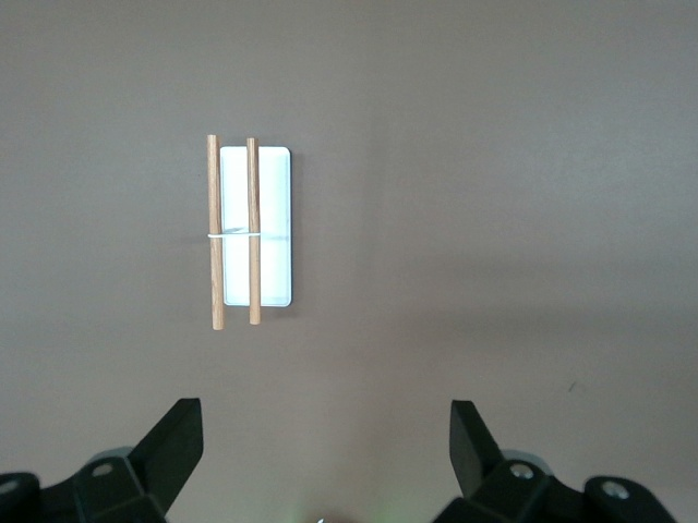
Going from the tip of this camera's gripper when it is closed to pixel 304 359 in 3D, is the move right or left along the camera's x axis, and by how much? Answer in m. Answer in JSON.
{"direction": "left", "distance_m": 0.065}

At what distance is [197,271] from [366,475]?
1.414 ft

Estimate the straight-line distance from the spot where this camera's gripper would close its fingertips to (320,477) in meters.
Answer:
0.608

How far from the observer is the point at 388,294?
65.7 cm

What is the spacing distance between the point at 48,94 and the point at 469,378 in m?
0.780

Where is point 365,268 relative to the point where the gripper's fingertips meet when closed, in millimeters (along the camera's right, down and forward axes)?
(31, -59, 488)

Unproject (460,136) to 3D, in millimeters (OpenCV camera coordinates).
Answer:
(160, -192, 624)

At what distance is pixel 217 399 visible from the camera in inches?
26.99

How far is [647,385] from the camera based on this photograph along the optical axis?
2.177 ft

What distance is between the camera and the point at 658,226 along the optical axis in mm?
633

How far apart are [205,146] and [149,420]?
1.487 ft

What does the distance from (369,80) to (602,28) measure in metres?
0.341

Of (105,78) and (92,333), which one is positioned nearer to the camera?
(105,78)

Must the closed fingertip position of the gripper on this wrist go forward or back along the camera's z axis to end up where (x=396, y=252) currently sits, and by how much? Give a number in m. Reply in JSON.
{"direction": "forward", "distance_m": 0.484}

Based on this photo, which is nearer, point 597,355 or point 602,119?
point 602,119

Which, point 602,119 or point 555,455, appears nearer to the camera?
point 602,119

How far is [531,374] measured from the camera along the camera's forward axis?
66.6 centimetres

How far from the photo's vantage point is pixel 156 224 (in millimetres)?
653

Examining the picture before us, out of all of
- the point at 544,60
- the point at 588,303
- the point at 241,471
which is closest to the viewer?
the point at 544,60

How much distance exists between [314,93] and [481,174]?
276mm

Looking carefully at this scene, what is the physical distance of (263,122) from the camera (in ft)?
2.064

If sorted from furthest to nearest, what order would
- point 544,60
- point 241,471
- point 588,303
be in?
1. point 241,471
2. point 588,303
3. point 544,60

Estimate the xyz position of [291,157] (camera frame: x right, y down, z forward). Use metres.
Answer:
(-0.091, -0.163, 0.634)

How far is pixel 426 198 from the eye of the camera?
0.637 m

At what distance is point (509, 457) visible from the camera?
0.678 m

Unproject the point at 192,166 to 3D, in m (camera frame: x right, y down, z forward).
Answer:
(-0.243, -0.152, 0.640)

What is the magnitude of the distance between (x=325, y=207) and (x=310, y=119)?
0.434ft
